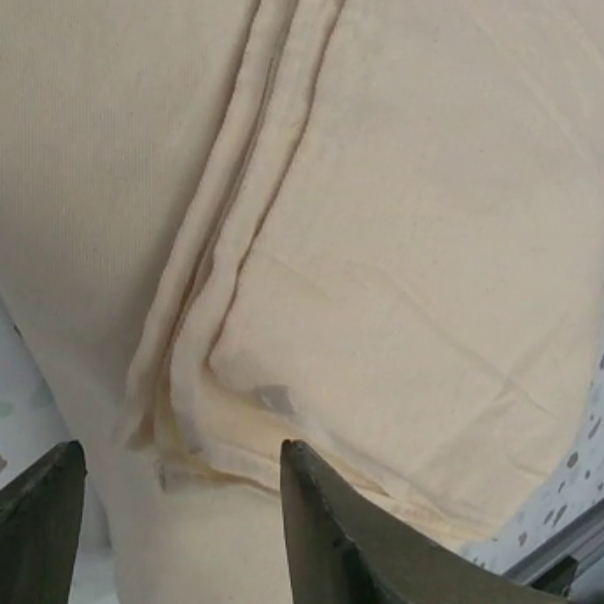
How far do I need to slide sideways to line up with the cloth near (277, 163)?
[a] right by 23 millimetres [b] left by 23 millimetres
[a] right by 23 millimetres
